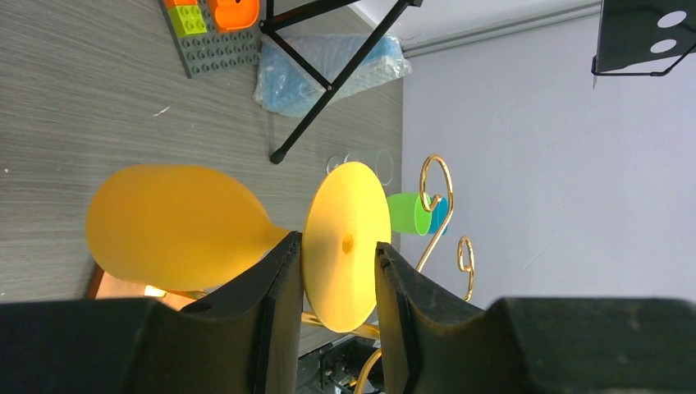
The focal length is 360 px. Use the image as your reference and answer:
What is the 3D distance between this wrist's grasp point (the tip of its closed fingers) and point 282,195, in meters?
0.46

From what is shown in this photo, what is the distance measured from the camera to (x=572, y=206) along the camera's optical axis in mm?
803

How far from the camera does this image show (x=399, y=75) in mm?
497

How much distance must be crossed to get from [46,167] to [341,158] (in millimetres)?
500

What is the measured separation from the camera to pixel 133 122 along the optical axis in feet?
1.31

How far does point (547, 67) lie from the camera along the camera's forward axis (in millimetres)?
843

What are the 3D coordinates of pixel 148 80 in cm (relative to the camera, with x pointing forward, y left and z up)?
(41.3, 23.5, 13.8)

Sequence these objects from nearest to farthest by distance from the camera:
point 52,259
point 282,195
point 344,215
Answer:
point 344,215
point 52,259
point 282,195

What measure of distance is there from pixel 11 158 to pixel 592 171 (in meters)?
0.97

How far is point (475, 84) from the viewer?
0.93 metres

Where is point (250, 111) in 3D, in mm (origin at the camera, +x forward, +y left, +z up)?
(542, 149, 133)

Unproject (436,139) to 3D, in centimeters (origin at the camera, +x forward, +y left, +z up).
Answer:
(98.2, -24.4, 16.3)

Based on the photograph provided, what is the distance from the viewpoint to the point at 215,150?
489mm

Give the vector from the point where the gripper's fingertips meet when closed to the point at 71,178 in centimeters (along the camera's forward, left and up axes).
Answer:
(20.0, 27.2, 3.8)

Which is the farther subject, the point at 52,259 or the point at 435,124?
the point at 435,124

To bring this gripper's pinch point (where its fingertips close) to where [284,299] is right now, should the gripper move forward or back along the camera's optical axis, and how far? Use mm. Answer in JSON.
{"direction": "back", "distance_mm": 61}

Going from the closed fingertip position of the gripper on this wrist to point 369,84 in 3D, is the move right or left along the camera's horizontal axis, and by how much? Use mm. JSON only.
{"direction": "right", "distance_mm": 35}

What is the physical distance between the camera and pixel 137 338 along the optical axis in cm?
3.3

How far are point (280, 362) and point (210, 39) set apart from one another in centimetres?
49.2

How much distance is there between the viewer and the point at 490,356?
0.103 ft

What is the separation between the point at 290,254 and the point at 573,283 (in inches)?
34.71

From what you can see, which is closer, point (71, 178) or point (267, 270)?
point (267, 270)

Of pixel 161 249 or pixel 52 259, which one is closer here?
pixel 161 249

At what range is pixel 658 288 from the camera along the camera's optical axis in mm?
716

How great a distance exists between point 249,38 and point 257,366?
1.812 feet

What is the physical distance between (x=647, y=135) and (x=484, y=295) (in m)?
0.50

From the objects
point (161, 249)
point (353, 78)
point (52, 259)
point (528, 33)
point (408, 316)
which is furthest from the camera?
point (528, 33)
